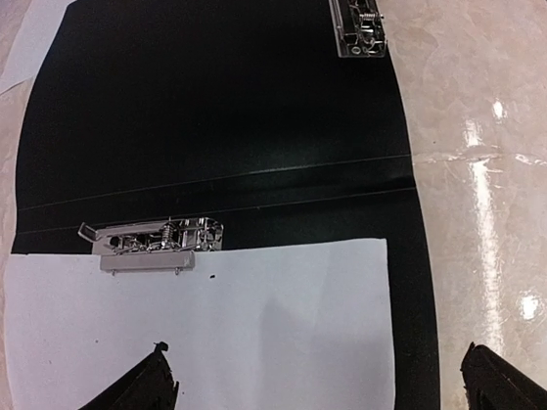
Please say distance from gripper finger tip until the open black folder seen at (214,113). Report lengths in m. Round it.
0.17
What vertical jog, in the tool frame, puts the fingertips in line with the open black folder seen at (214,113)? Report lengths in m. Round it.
up 0.04
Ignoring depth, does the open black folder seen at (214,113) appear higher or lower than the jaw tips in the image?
higher
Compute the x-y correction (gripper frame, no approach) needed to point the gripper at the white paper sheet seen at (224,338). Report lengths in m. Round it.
left 0.05 / down 0.06
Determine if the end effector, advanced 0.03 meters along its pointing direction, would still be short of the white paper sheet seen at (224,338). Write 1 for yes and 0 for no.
1
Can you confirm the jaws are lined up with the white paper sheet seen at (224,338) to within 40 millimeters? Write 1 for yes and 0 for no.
0
